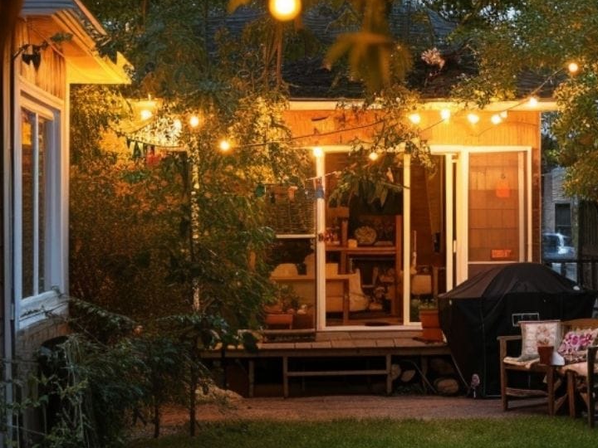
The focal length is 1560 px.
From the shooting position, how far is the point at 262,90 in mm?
14532

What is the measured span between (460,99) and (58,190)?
213 inches

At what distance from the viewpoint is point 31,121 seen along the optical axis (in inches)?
422

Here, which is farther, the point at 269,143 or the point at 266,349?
the point at 266,349

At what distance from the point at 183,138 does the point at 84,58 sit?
2.10m

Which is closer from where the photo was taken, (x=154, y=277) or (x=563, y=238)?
(x=154, y=277)

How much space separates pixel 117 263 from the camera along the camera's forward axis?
43.6 feet

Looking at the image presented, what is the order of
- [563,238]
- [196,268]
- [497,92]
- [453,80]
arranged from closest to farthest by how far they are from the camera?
1. [196,268]
2. [497,92]
3. [453,80]
4. [563,238]

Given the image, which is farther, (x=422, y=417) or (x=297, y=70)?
(x=297, y=70)

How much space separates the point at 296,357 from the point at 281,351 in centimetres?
35

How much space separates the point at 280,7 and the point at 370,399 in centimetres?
1263

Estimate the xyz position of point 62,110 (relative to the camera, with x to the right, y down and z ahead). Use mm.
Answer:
(-1786, -858, 12062)

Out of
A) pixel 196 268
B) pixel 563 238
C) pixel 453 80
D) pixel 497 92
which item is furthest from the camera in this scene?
pixel 563 238

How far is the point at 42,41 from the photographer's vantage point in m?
10.4

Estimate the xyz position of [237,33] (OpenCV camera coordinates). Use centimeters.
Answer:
(-73, -229, 1895)

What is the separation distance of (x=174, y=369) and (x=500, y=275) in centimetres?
550

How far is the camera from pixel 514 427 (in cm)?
1386

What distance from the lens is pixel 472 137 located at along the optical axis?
60.7ft

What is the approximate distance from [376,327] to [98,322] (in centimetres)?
641

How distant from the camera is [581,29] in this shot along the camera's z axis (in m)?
13.7

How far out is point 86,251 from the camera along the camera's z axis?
43.7 ft

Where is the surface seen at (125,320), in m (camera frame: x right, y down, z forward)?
(-1.25, 0.70, 11.41)

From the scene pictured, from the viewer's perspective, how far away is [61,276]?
11.9 metres
